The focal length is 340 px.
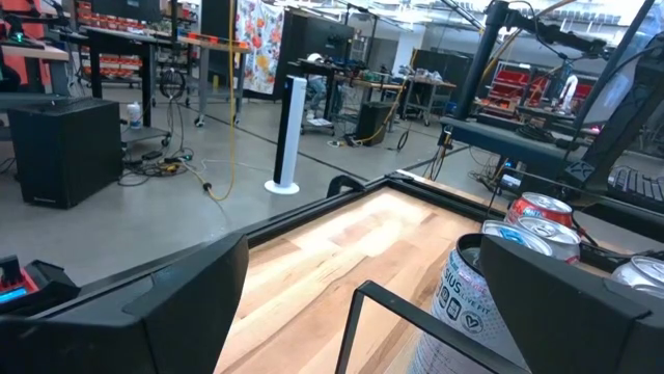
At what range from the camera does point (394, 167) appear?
11.689 feet

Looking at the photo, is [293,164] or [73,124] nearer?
[73,124]

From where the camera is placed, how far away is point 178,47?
10.651ft

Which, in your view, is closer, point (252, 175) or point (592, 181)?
point (592, 181)

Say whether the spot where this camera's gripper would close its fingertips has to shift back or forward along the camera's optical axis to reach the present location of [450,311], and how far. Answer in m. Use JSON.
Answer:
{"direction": "forward", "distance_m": 0.063}

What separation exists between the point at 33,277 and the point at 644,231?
1573 mm

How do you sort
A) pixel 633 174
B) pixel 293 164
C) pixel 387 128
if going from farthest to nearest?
pixel 387 128
pixel 293 164
pixel 633 174

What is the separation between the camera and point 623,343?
60 mm

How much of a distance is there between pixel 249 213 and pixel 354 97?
129.40 inches

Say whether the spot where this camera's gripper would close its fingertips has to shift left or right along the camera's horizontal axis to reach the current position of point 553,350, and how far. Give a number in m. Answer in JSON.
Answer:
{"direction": "right", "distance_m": 0.040}

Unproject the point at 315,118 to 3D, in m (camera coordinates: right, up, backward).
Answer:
(-0.246, 0.917, -4.343)

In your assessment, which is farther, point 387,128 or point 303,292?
point 387,128

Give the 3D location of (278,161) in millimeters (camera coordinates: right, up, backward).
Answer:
(-429, 217, -2561)

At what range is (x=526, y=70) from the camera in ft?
14.169

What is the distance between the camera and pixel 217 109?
4169 millimetres

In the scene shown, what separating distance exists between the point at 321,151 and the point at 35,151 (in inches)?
95.40

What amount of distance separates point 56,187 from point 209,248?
2286 millimetres

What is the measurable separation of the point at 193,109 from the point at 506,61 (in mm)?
4216

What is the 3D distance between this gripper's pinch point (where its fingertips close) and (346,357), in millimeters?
107

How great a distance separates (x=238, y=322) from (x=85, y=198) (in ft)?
7.008

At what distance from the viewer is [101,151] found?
209.0cm

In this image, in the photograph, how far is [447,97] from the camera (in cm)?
483.0

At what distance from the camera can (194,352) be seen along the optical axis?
7.4cm

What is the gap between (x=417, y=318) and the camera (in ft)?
0.509

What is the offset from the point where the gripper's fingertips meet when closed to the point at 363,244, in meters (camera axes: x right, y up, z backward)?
(0.038, -0.073, -0.457)

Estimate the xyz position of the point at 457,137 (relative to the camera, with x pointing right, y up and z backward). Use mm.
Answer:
(432, 185, -1186)

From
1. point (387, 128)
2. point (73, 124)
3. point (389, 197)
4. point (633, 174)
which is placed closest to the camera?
point (389, 197)
